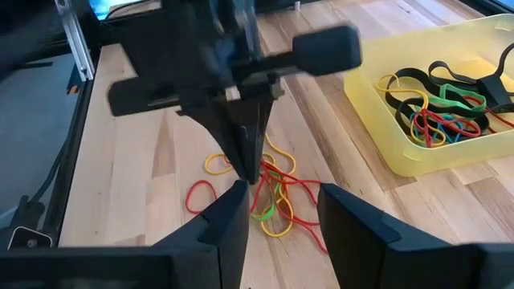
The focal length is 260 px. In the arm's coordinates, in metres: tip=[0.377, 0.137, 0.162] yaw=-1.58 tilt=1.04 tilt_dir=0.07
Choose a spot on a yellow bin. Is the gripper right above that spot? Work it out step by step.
Yellow bin: at (468, 44)
Going straight down, the gripper lands at: (298, 278)
Gap right in the image ≈ 0.281 m
Gap up in the image ≈ 0.307 m
Image right, in the arm's axes = (cos(yaw), sin(yaw)) = (cos(-1.58), sin(-1.58)) = (-0.009, -1.000)
Image up, in the arm's axes = (-sin(yaw), cos(yaw)) = (1.000, -0.009)
Move = gap right · image right + gap up · image up = 0.281 · (-0.009, -1.000) + 0.307 · (1.000, -0.009) = (0.304, -0.284) m
Target = tip + move = (0.377, 0.137) + (0.304, -0.284) = (0.681, -0.147) m
Length of the move = √(0.304² + (-0.284)²) = 0.416 m
Lined up (within 0.02 m)? 0.416 ≥ 0.02, so no
